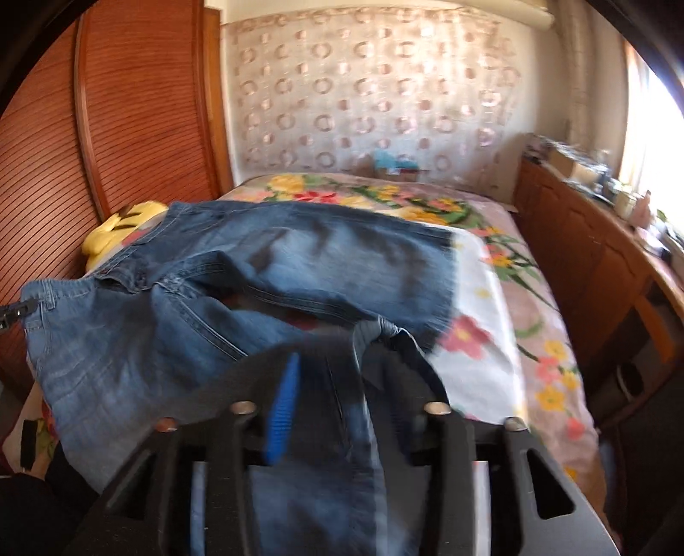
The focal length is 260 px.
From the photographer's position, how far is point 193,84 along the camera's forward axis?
91.0 centimetres

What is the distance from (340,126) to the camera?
1.312m

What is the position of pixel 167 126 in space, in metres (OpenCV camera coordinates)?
(-0.777, -0.771, 0.876)

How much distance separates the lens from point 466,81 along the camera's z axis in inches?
37.94

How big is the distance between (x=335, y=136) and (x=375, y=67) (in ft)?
1.583

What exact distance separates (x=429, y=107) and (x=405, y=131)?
0.648ft

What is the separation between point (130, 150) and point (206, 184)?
541mm

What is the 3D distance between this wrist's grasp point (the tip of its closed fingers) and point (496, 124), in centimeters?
158.1

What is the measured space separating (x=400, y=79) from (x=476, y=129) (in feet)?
1.572

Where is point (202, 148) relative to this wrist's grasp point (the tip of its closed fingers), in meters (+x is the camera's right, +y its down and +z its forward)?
(-0.715, -0.813, 1.028)

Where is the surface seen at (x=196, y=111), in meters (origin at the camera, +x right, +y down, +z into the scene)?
(-0.719, -0.939, 1.010)

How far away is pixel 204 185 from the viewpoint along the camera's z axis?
1.253 meters

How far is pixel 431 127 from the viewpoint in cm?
117.4

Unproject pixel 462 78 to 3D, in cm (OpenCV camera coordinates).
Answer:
(65.3, -113.2, 95.6)

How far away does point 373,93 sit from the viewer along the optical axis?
113.6 cm

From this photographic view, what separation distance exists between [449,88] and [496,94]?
0.903ft

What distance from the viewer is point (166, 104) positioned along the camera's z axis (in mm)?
814

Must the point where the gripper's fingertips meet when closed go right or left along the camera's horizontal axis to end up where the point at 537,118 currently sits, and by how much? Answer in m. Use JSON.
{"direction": "right", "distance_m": 1.118}

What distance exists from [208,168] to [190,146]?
190 millimetres

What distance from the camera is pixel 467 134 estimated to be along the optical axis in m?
1.138

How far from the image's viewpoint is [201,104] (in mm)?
1015
